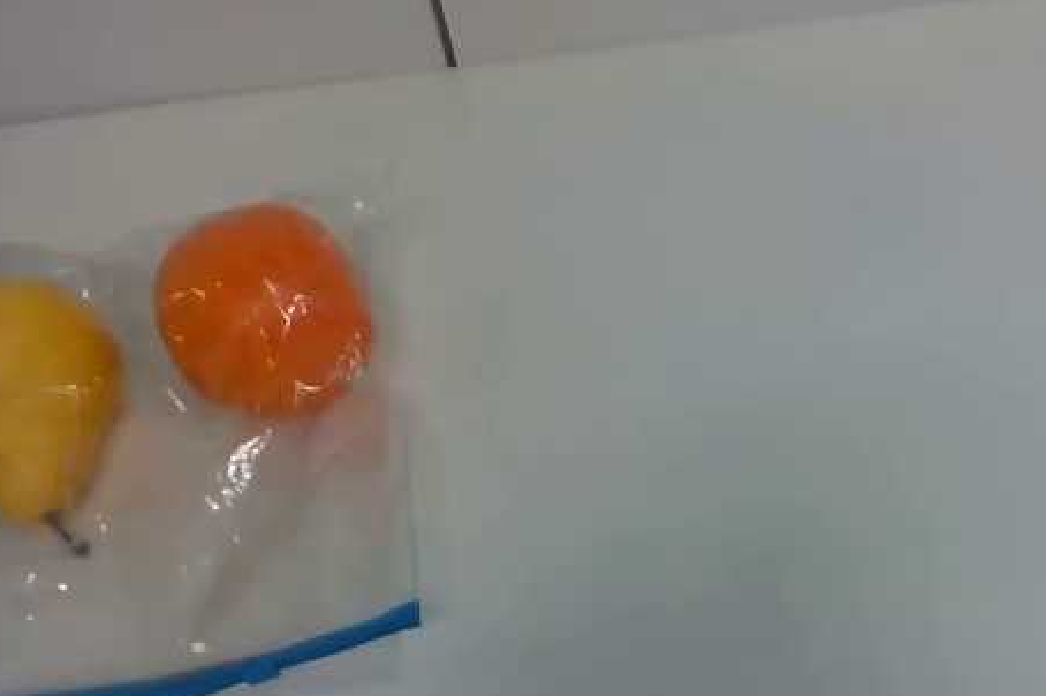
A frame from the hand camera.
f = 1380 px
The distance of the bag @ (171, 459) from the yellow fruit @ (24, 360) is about six centimetres.
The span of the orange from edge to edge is seven centimetres.
